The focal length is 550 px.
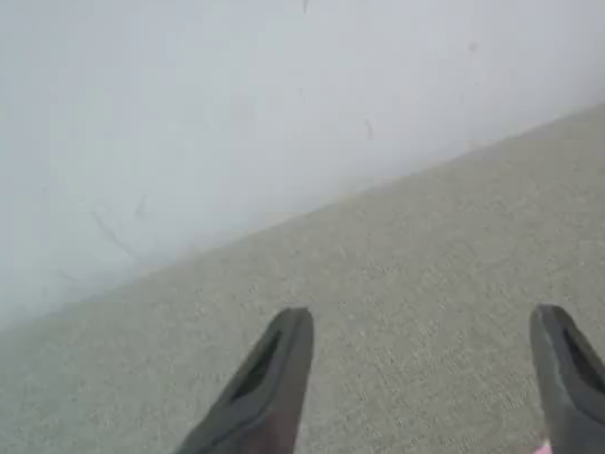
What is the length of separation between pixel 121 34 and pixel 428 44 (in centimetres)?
26.0

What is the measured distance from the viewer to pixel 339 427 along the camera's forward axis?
0.28 metres

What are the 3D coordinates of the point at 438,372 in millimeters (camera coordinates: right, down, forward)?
(71, 78, 285)

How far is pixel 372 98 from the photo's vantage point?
1.774 feet

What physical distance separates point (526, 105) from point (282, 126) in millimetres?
267

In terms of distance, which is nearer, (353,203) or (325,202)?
(353,203)

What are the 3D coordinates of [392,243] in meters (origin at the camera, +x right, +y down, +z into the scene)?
(0.064, 0.012, 0.399)

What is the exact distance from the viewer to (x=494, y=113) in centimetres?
57.7

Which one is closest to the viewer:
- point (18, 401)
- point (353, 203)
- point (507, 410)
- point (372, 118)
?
point (507, 410)

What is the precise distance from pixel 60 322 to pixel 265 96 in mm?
246

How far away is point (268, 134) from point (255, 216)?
93mm

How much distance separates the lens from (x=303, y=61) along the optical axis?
0.51 metres

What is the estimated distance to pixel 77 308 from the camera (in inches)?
18.88

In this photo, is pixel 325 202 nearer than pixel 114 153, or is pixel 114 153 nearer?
pixel 114 153

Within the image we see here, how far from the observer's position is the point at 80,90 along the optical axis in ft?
1.61

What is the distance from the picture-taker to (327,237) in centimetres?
43.9

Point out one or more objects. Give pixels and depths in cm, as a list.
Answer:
- grey cushion (446, 201): 42.0 cm
- white wall (176, 20): 47.0 cm

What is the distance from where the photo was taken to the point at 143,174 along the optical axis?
0.54m
